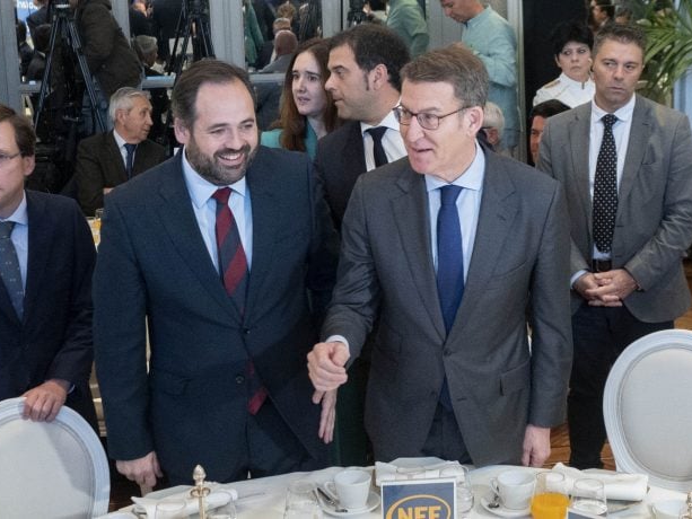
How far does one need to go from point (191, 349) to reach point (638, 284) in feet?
5.22

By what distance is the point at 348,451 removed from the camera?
11.0 feet

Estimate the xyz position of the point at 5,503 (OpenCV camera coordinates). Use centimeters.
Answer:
(-75, 54, 230)

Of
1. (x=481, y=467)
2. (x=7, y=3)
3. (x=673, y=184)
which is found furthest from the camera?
(x=7, y=3)

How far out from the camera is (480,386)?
2.38m

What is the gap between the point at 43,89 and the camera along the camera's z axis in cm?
674

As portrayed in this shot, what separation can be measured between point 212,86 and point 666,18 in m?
5.08

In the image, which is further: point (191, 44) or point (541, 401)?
point (191, 44)

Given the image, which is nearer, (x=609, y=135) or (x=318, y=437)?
(x=318, y=437)

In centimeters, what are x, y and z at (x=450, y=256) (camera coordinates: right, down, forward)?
(24, -1, 237)

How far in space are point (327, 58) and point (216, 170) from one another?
1.32m

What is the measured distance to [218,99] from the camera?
2287 mm

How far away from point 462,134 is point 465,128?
19 mm

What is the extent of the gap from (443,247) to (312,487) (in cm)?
65

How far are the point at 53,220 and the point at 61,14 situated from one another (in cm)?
426

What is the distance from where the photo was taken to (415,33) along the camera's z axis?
21.8 feet

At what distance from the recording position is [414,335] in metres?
2.39

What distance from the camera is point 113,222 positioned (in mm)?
2347

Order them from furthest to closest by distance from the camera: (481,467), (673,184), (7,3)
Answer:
(7,3)
(673,184)
(481,467)

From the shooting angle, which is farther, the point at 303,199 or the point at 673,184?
the point at 673,184

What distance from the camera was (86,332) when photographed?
2.77 metres

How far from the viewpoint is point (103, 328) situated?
2.36 meters

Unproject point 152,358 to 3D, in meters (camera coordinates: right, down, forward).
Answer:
(-0.45, 0.23, 2.46)
